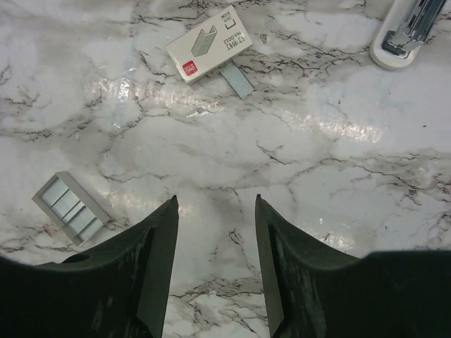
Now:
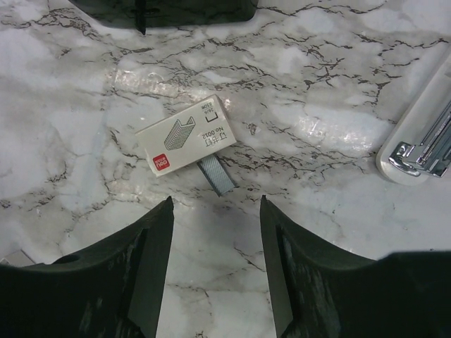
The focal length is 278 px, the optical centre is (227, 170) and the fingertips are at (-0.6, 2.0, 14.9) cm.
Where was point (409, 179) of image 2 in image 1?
[400, 61]
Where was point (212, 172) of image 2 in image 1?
[234, 78]
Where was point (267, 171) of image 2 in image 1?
[279, 73]
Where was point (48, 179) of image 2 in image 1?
[86, 105]
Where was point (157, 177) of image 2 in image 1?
[187, 83]
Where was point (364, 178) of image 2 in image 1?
[362, 70]
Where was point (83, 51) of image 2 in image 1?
out of view
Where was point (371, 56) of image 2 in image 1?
out of view
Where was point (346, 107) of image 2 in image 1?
[340, 11]
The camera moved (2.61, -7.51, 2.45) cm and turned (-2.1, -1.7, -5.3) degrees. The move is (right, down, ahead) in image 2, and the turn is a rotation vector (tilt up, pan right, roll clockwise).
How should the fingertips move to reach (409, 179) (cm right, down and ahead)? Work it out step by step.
Same point in image 1: (400, 61)
Lens distortion: small
Without the rotation = (400, 61) rotated by (2.1, 1.7, 5.3) degrees = (424, 64)
Shift in y = 64 - 179 = -115 px
Pixels from centre = 64 - 170 = -106 px
Depth = (focal length * move down - pixels from centre * move ahead) / shift = (278 * (-7.51) - (-106) * 2.45) / (-115) = (-2087.78 - (-259.7)) / (-115) = -1828.08 / (-115) = 15.9 cm
Right of the camera ~ 10.6 cm
Down from the camera ~ 0.5 cm
From the fingertips = (right, down, depth) - fingertips = (10.6, 0.5, 15.9) - (-0.6, 2.0, 14.9) = (11.2, -1.5, 1.0) cm
If I closed now, would that point be between the fingertips? no
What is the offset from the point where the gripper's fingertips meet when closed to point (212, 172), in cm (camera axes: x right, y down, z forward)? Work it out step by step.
Same point in image 1: (234, 78)
Lens distortion: small
Without the rotation = (234, 78) rotated by (2.1, 1.7, 5.3) degrees = (251, 68)
Shift in y = 68 - 172 = -104 px
Pixels from centre = 68 - 170 = -102 px
Depth = (focal length * move down - pixels from centre * move ahead) / shift = (278 * (-7.51) - (-102) * 2.45) / (-104) = (-2087.78 - (-249.9)) / (-104) = -1837.88 / (-104) = 17.7 cm
Right of the camera = (x - centre x) * depth / focal length = (212 - 227) * 17.7 / 278 = -1.0 cm
Down from the camera = (y - centre y) * depth / focal length = (172 - 170) * 17.7 / 278 = 0.1 cm
From the fingertips = (right, down, depth) - fingertips = (-1.0, 0.1, 17.7) - (-0.6, 2.0, 14.9) = (-0.4, -1.9, 2.8) cm
If I closed now, would that point be between the fingertips? no
